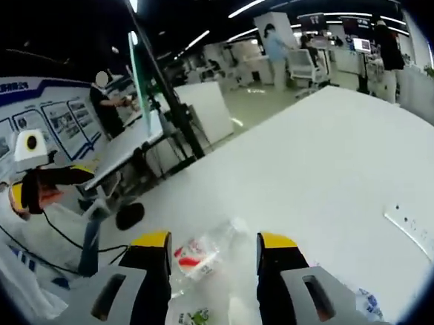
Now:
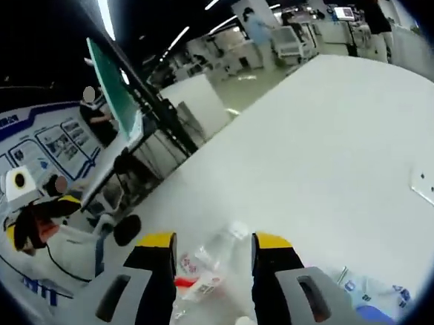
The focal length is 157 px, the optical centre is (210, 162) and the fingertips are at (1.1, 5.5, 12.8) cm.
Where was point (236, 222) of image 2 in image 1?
[235, 218]
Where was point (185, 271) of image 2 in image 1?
[192, 252]
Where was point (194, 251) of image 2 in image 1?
[200, 237]
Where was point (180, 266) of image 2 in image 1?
[188, 248]
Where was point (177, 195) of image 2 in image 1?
[181, 192]
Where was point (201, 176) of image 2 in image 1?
[207, 179]
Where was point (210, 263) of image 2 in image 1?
[212, 248]
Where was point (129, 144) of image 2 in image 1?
[150, 139]
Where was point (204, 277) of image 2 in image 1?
[207, 260]
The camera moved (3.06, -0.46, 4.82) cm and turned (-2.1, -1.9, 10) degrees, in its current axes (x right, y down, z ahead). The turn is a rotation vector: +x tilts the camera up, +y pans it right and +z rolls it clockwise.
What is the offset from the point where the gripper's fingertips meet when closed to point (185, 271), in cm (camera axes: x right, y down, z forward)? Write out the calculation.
In image 1: (192, 252)
Lens distortion: too large to triangulate
Depth ~ 14.3 cm
Right of the camera ~ -2.8 cm
Down from the camera ~ 12.3 cm
From the fingertips = (right, down, depth) - fingertips = (-2.8, 12.3, 14.3) - (1.1, 5.5, 12.8) = (-3.9, 6.8, 1.5) cm
Between the fingers? no
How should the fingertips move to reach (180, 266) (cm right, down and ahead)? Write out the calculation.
In image 1: (188, 248)
Lens distortion: too large to triangulate
Depth ~ 15.3 cm
Right of the camera ~ -3.5 cm
Down from the camera ~ 12.2 cm
From the fingertips = (right, down, depth) - fingertips = (-3.5, 12.2, 15.3) - (1.1, 5.5, 12.8) = (-4.6, 6.7, 2.5) cm
Between the fingers? no
